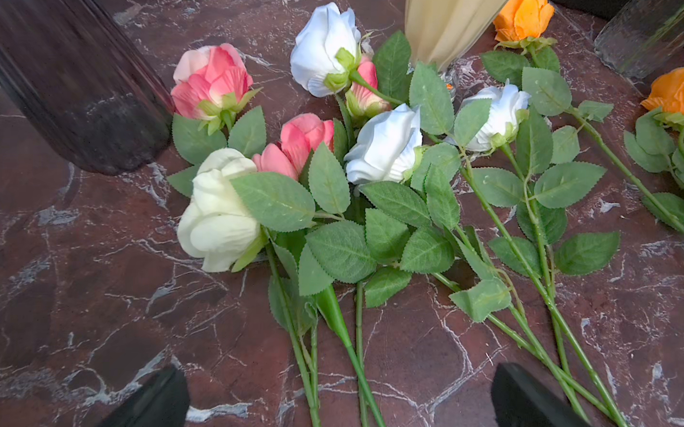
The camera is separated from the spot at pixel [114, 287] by 261 millimetres.
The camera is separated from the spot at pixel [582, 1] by 432 millimetres.
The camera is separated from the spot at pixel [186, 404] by 101 millimetres.
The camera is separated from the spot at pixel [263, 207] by 228 millimetres.
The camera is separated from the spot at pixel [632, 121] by 386 millimetres.
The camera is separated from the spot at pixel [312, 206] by 246 millimetres.
